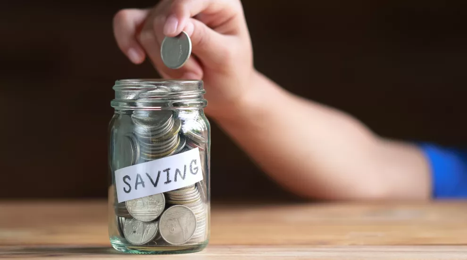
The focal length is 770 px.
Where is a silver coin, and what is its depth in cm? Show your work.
Position in the image: (151, 118)
Edge pixels: (131, 119), (171, 117)
Size in the image = sqrt((171 - 131)**2 + (119 - 117)**2) = 40 px
Actual size ~ 2.3 cm
Distance = focal length * actual size / size in the image = 770 * 2.3 / 40 = 44.3 cm
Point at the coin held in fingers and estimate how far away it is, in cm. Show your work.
Position in the image: (176, 50)
Edge pixels: (167, 66), (186, 32)
Size in the image = sqrt((186 - 167)**2 + (66 - 32)**2) = 39 px
Actual size ~ 2.5 cm
Distance = focal length * actual size / size in the image = 770 * 2.5 / 39 = 49.4 cm
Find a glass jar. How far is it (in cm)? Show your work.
Position in the image: (159, 167)
Edge pixels: (159, 81), (159, 252)
Size in the image = 252 - 81 = 171 px
Actual size ~ 9.9 cm
Distance = focal length * actual size / size in the image = 770 * 9.9 / 171 = 44.6 cm
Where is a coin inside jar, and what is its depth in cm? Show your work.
Position in the image: (177, 224)
Edge pixels: (168, 242), (187, 207)
Size in the image = sqrt((187 - 168)**2 + (242 - 207)**2) = 40 px
Actual size ~ 2.3 cm
Distance = focal length * actual size / size in the image = 770 * 2.3 / 40 = 44.3 cm
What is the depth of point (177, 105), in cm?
45.4
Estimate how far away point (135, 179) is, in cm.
44.0
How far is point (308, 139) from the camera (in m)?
0.697
